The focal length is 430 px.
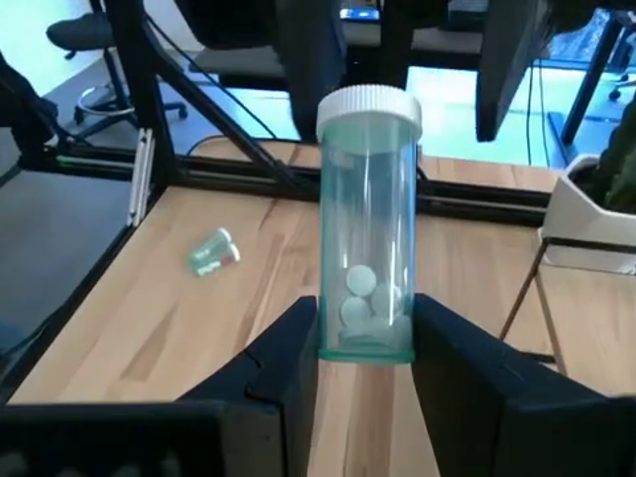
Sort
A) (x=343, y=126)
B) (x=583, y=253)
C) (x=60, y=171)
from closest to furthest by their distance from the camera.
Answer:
(x=343, y=126) → (x=583, y=253) → (x=60, y=171)

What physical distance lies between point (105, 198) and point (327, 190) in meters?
2.240

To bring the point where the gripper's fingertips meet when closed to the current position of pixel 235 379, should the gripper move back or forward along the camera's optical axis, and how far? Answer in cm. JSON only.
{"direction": "back", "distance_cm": 4.5}

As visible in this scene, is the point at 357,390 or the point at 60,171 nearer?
the point at 357,390

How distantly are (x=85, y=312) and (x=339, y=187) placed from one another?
21.10 inches

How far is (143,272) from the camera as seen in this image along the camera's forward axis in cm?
59.3

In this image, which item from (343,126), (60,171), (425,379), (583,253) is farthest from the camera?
(60,171)

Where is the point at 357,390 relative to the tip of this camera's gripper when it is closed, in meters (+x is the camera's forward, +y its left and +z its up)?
(0.356, -0.030, -0.147)

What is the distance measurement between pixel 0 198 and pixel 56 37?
32.70 inches

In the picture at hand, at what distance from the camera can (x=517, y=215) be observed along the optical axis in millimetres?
668

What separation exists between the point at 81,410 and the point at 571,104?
10.771 feet

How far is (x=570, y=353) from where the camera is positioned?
330 millimetres

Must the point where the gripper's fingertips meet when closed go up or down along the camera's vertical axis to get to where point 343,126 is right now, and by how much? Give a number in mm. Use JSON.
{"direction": "up", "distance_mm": 47}

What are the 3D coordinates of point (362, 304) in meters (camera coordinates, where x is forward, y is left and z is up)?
(0.099, -0.010, -0.015)

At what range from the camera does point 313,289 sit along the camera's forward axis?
0.572 metres

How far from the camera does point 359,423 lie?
438 millimetres

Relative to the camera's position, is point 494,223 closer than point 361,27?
Yes

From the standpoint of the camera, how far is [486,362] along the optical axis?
0.069m

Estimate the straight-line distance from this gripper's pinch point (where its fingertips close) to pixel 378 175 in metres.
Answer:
0.034

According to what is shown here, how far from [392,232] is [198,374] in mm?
434

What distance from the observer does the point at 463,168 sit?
0.771 metres

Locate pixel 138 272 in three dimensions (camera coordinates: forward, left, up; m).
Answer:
(0.593, 0.247, -0.046)

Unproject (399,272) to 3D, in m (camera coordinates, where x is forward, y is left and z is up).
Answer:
(0.101, -0.019, -0.008)

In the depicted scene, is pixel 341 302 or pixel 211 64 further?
pixel 211 64

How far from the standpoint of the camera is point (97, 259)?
2.001 feet

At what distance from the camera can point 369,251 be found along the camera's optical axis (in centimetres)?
10.2

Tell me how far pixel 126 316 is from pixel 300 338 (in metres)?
0.522
